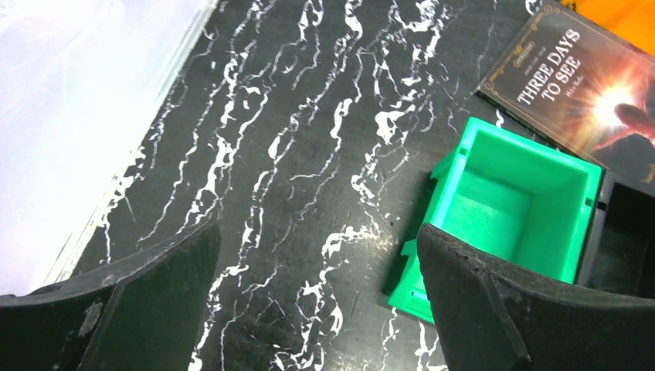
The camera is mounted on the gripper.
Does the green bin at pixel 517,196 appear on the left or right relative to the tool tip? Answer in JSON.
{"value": "right"}
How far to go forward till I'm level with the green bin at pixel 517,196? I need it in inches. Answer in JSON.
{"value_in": 5.5}
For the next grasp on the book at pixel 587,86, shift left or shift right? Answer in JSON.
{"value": "right"}
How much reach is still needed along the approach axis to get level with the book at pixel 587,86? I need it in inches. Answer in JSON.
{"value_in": 9.8}
